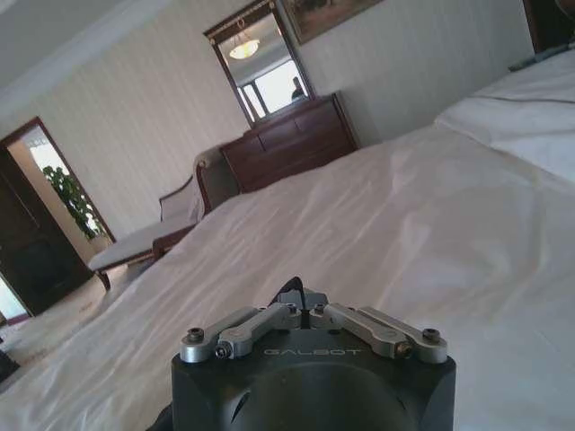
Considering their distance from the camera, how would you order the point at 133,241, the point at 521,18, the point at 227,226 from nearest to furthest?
the point at 227,226, the point at 521,18, the point at 133,241

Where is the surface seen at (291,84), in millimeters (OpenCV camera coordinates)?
(81, -1285, 3363)

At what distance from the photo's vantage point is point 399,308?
465mm

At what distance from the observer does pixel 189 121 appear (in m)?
3.73

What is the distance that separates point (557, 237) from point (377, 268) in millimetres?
245

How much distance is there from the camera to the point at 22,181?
4.51 m

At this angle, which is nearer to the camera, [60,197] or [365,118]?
[365,118]

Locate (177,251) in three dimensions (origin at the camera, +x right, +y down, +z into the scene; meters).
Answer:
(-0.384, 0.121, 1.279)

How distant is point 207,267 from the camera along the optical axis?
3.117ft

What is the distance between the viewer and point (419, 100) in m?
3.20

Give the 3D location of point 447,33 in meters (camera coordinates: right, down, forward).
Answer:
(1.400, -1.576, 2.961)

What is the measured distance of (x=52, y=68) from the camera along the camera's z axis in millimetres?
3772

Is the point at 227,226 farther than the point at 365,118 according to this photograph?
No

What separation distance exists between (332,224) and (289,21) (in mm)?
2959

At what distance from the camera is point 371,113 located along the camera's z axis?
332.7cm

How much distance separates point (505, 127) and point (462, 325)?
2.136 ft

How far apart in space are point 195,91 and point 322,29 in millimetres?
1388

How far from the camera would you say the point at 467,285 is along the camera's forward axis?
44.0 cm

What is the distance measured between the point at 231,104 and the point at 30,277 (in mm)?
3281

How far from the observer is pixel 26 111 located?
4101 mm

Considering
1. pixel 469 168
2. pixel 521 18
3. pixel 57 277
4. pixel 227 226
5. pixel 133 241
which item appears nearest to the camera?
pixel 469 168

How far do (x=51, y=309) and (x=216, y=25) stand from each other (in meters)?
3.76

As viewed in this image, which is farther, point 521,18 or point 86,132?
point 86,132
